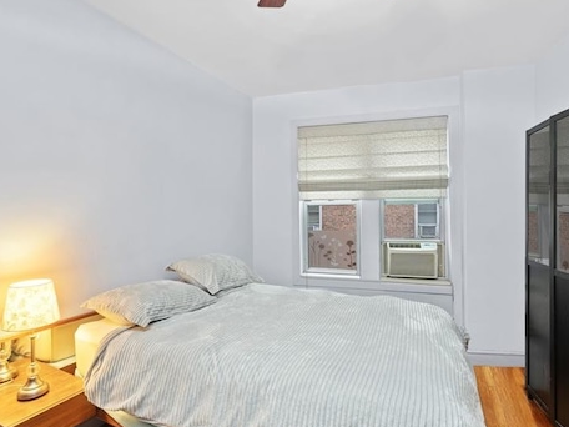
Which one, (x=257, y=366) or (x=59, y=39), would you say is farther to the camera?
(x=59, y=39)

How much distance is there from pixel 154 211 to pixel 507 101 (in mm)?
3104

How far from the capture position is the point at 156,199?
8.58 ft

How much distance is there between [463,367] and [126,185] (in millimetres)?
2201

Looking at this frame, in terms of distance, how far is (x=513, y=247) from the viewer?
307cm

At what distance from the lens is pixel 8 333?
168cm

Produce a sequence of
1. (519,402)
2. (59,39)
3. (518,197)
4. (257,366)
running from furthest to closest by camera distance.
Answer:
1. (518,197)
2. (519,402)
3. (59,39)
4. (257,366)

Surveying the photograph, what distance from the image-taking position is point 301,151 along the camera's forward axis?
380cm

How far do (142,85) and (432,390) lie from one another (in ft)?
8.24

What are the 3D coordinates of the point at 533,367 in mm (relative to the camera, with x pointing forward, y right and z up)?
(2475, 1723, -1068)

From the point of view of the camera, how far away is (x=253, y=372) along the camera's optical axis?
4.69 feet

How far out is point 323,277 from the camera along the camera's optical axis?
3.69 metres

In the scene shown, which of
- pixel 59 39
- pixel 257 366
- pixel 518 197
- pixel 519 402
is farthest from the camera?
pixel 518 197

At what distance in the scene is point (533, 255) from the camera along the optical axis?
2.50m

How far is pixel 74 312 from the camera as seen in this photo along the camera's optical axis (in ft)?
6.61

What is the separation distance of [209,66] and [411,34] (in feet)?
5.46

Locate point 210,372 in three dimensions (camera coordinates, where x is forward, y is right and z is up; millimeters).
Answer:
(1492, -319, -679)

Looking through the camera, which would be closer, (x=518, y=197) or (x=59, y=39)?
(x=59, y=39)

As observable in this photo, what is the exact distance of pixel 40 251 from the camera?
1841 millimetres

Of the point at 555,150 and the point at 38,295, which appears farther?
the point at 555,150

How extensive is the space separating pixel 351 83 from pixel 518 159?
163 cm

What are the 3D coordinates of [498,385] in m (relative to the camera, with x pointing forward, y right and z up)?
(2.73, 1.64, -1.32)

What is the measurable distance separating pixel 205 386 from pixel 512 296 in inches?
111
